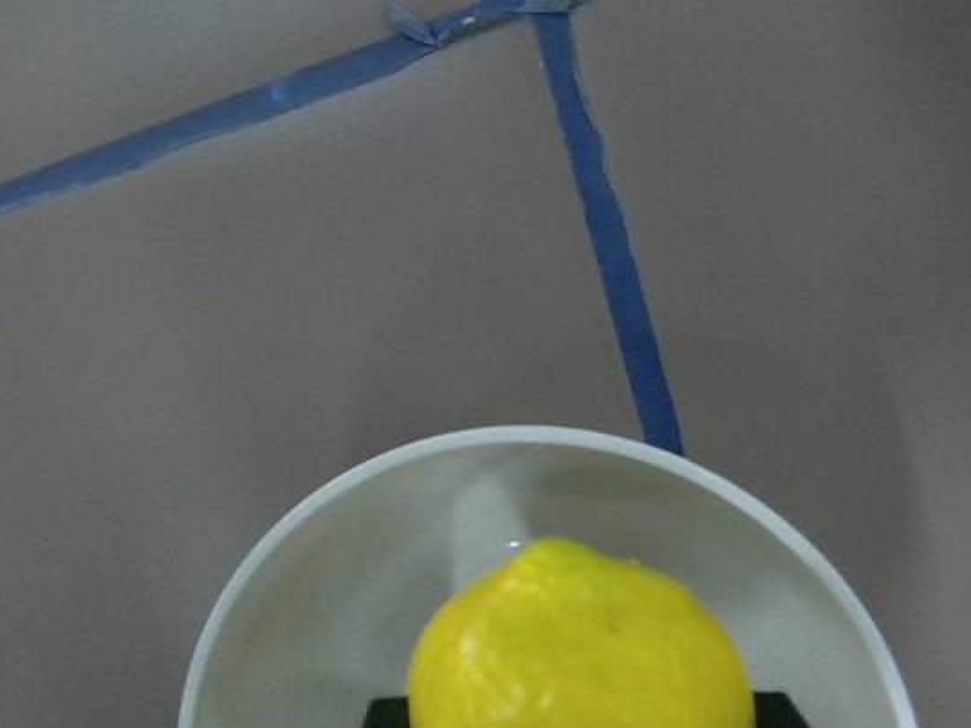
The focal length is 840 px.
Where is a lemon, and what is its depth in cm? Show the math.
Position in the image: (585, 709)
Opposite edges: (410, 702), (751, 702)
Size in pixels = 751 - 410 = 341 px
Real size ≈ 6.1 cm
Depth = focal length × real size / size in pixels = 840 × 6.1 / 341 = 15.0 cm
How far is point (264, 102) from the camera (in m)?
0.237
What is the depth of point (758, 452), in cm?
22.7
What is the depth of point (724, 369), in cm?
22.7
